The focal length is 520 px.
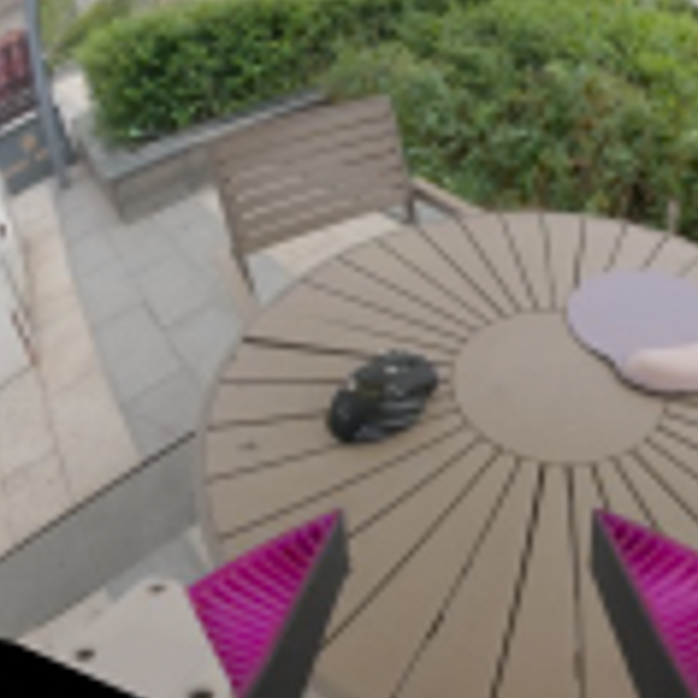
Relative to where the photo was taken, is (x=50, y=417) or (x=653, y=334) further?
(x=50, y=417)

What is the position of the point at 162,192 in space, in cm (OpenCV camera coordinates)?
(-120.8, -93.5, 298.6)

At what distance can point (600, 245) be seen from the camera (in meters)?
0.74

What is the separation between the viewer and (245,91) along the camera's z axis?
128.60 inches

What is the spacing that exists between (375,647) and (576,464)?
0.26 meters

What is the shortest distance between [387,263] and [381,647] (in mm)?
554

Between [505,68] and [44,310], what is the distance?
2.77 metres

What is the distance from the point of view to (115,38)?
2.63 metres

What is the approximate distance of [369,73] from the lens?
2691mm

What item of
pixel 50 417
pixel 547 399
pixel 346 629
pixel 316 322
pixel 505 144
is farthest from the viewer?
pixel 505 144

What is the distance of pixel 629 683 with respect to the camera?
28.4cm

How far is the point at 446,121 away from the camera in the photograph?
96.07 inches

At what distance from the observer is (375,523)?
449mm

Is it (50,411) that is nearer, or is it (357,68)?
(50,411)

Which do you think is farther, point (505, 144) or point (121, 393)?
point (505, 144)

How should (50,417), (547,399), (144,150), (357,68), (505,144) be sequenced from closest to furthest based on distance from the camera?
(547,399), (50,417), (505,144), (357,68), (144,150)

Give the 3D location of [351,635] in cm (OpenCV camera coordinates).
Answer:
(-1.0, 22.7, 36.8)

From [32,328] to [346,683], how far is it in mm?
2596

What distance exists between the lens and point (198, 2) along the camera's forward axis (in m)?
2.81

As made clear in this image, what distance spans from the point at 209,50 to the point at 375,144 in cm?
248.0

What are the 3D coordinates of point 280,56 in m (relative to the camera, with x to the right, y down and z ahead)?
(-0.591, -2.035, 3.245)

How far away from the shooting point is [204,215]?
9.346 ft

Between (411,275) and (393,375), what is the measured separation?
0.25 metres
